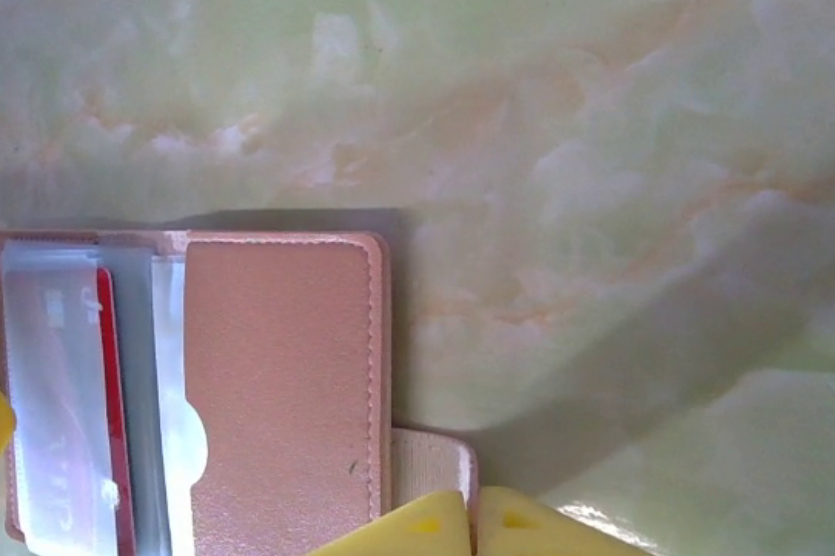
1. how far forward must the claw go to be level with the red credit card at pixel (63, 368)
7.5cm
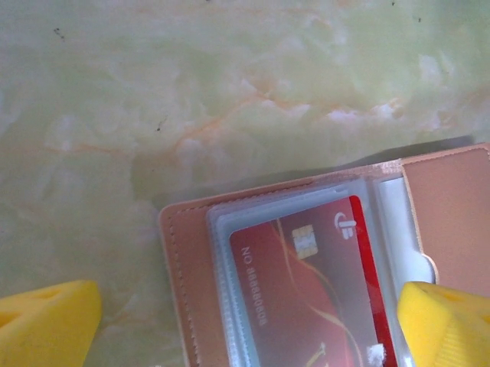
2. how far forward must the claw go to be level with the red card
1.1cm
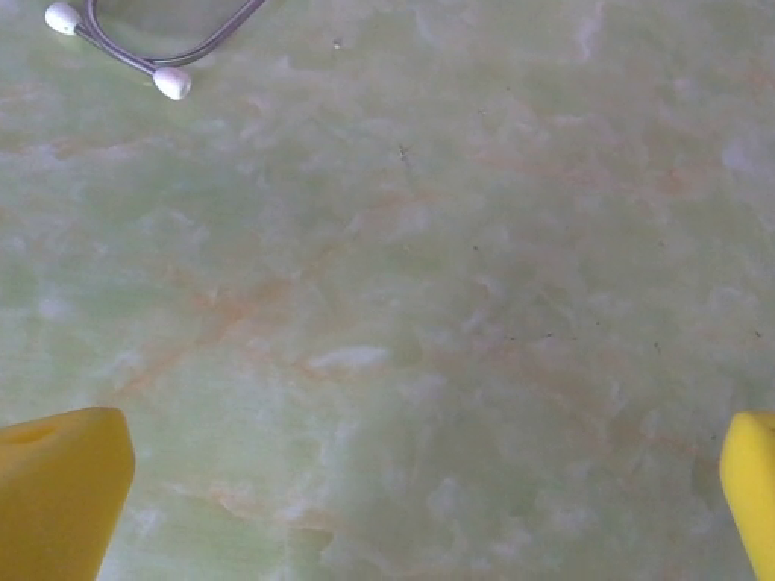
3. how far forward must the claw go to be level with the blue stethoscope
17.6cm
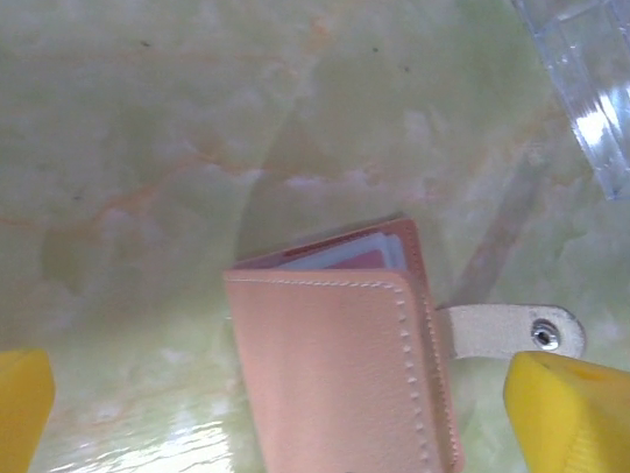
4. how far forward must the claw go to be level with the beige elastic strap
6.9cm
